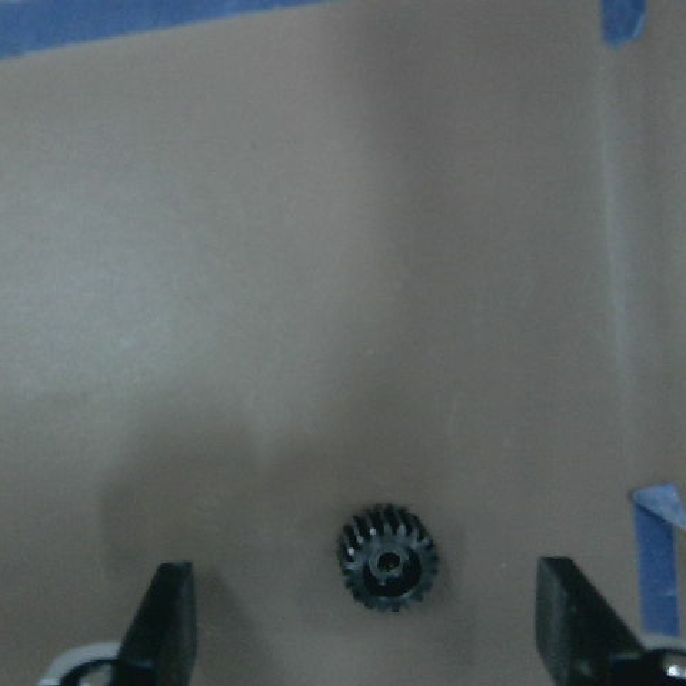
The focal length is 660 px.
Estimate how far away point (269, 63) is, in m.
0.132
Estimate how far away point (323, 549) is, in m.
0.156
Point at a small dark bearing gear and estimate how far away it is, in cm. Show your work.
Position in the image: (388, 553)
Edge pixels: (364, 512), (409, 603)
Span in the image = √((409 - 364)² + (603 - 512)²) = 102 px
Actual span ≈ 2.5 cm
Depth = focal length × actual span / span in the image = 660 × 2.5 / 102 = 16.2 cm
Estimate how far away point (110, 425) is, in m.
0.144
